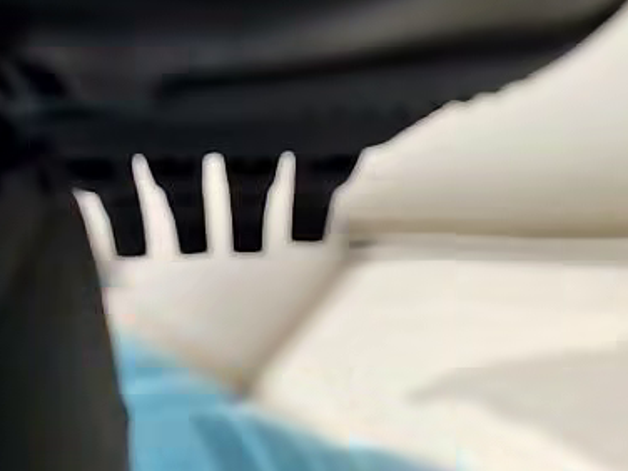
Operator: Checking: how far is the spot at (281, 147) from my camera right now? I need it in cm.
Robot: 7.2 centimeters
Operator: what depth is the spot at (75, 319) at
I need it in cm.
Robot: 7.3 centimeters
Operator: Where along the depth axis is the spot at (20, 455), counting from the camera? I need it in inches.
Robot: 2.7 inches
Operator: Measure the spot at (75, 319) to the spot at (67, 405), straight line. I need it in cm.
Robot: 1.4 centimeters
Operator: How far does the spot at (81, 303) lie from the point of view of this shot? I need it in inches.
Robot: 2.9 inches
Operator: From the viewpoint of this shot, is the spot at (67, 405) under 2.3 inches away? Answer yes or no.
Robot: no
